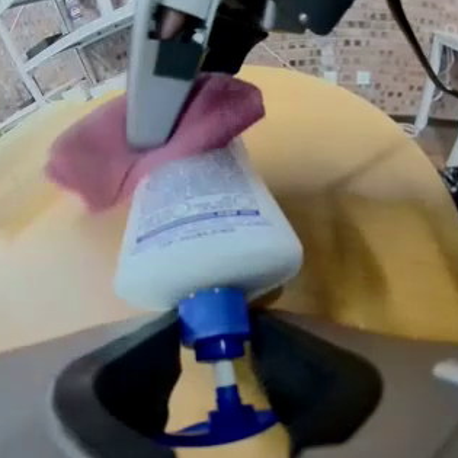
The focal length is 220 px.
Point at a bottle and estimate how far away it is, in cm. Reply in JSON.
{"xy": [207, 226], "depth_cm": 10.6}
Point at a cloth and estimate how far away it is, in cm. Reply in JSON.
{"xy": [95, 163], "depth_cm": 12.8}
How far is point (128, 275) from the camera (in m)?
0.11
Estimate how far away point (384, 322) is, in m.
0.09
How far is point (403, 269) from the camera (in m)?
0.10
